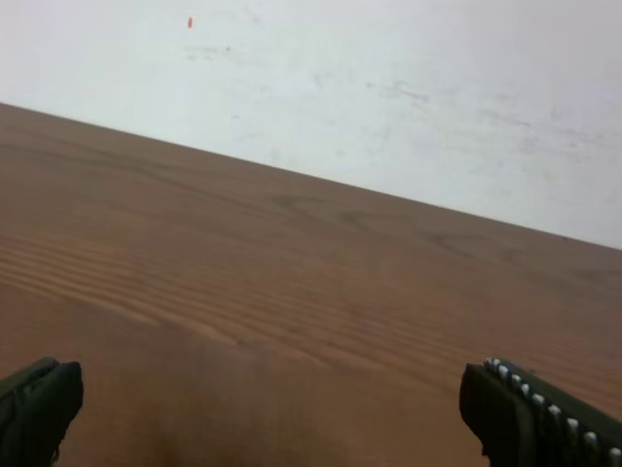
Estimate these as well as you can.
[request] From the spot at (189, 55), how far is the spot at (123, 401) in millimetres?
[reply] 437mm
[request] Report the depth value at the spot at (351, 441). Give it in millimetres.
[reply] 271mm
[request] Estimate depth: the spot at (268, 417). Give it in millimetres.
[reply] 270mm
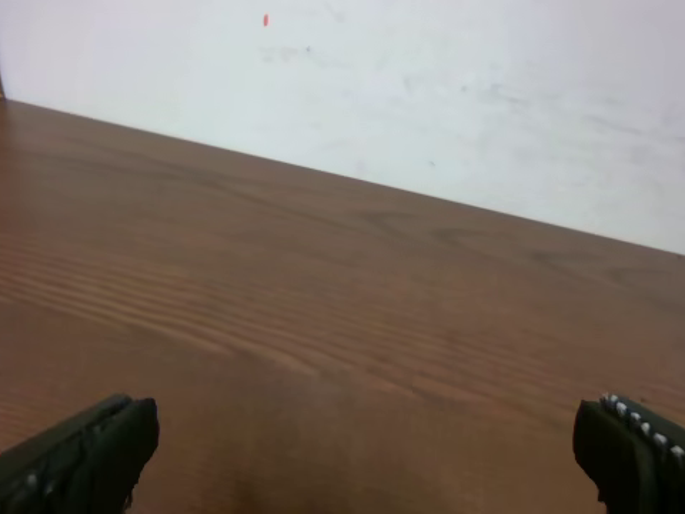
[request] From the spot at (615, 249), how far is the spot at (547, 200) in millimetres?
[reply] 105mm
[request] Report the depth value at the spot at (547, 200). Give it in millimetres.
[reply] 572mm
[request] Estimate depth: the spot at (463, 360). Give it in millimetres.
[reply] 351mm
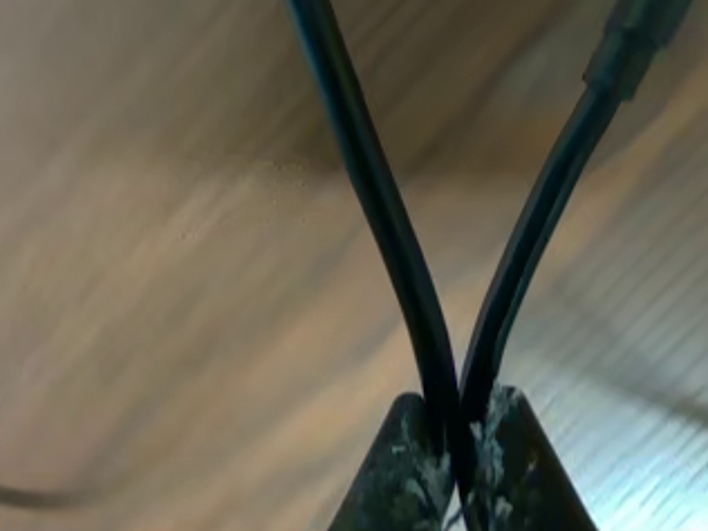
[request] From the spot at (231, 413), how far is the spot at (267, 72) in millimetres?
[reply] 99mm
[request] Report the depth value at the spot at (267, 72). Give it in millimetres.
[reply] 211mm
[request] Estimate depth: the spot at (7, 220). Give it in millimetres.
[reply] 239mm
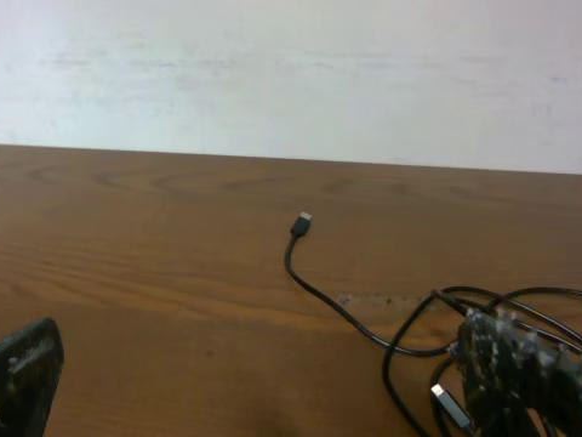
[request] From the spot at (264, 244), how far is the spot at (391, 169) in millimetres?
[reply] 260mm
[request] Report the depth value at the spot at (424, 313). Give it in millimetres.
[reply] 347mm
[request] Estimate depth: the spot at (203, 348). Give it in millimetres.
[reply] 300mm
